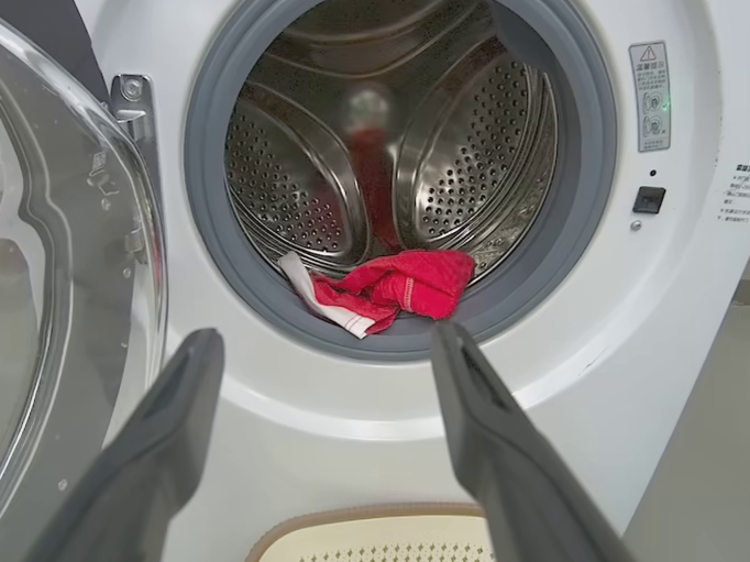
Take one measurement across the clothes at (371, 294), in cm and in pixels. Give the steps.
Real size ≈ 14.2 cm
Edge pixels: (301, 296), (462, 292)
Apparent size = √((462 - 301)² + (296 - 292)²) = 161 px
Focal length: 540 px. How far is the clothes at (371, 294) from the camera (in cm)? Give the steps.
Depth = focal length · real size / apparent size = 540 · 14.2 / 161 = 47.6 cm
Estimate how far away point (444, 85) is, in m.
0.662
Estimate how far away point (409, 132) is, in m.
0.688
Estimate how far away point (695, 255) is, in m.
0.415
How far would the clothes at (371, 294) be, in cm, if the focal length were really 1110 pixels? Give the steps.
Depth = focal length · real size / apparent size = 1110 · 14.2 / 161 = 97.9 cm
